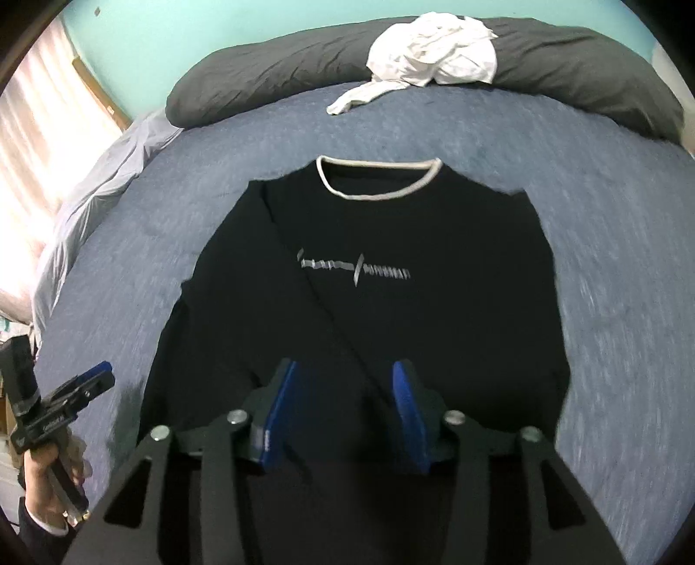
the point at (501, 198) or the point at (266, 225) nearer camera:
point at (501, 198)
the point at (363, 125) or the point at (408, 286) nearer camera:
point at (408, 286)
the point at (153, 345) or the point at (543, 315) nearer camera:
point at (543, 315)
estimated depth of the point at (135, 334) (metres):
0.328
